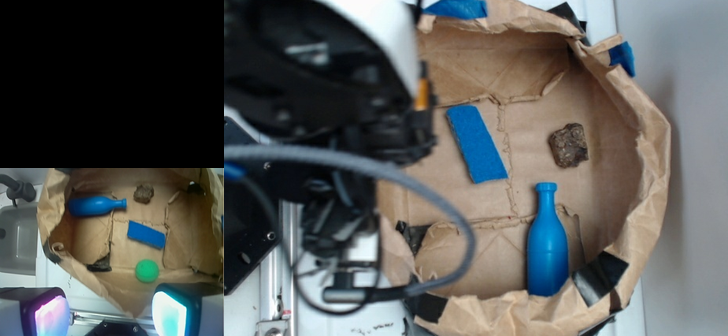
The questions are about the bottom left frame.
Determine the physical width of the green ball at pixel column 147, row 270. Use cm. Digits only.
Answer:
4
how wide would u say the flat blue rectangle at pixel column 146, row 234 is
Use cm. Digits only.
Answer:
3
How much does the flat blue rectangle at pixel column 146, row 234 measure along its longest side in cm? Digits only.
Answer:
7
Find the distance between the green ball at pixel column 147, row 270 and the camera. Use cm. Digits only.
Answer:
19
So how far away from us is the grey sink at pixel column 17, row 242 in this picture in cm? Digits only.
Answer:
36
